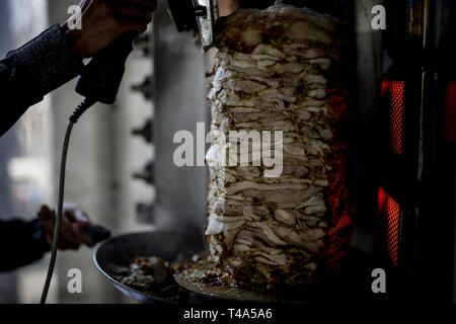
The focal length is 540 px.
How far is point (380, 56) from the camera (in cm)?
100.6
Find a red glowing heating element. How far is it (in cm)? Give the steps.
Pixel: (391, 222)
Edge pixels: (384, 189), (396, 264)
Size in the image = √((396 − 384)² + (264 − 189)²) = 76 px
Actual size ≈ 12.6 cm
Depth = focal length × actual size / size in the image = 540 × 12.6 / 76 = 89.5 cm
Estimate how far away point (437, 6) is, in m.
0.792
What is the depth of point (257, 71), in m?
0.879
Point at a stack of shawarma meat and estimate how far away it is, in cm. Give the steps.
Pixel: (314, 149)
Edge pixels: (276, 287), (282, 5)
Size in the image = √((282 − 276)² + (287 − 5)²) = 282 px
Actual size ≈ 46.1 cm
Depth = focal length × actual size / size in the image = 540 × 46.1 / 282 = 88.3 cm
